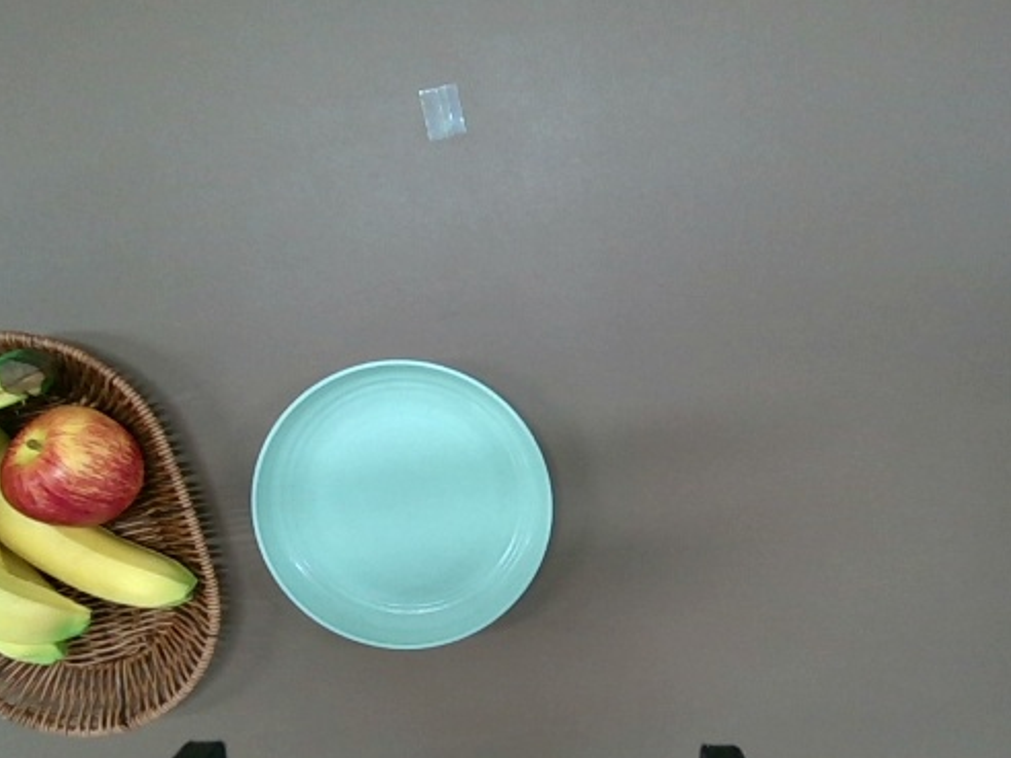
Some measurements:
Question: Would the plate go between two walls 0.4 metres apart?
Answer: yes

Question: Estimate the distance that separates the plate at (399,502) and the small pale scrap at (446,111).
Answer: 0.255 metres

